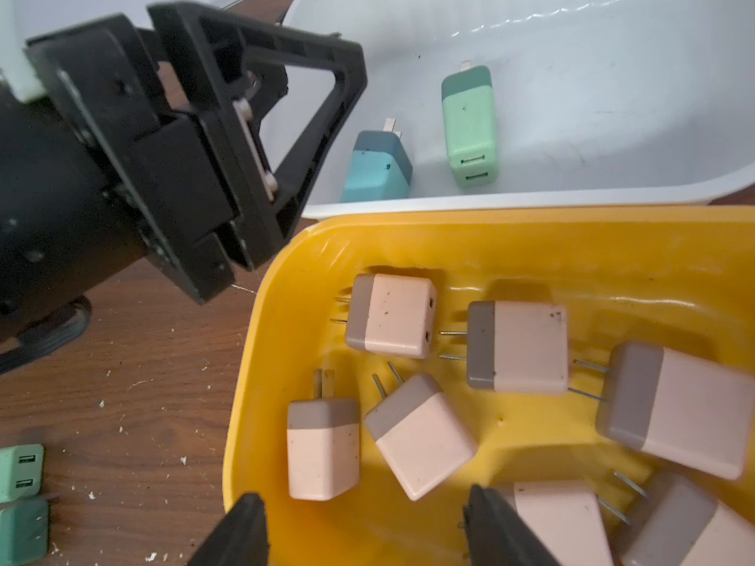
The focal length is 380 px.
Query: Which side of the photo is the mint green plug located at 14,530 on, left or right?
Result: left
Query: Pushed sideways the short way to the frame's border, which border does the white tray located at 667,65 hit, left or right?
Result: right
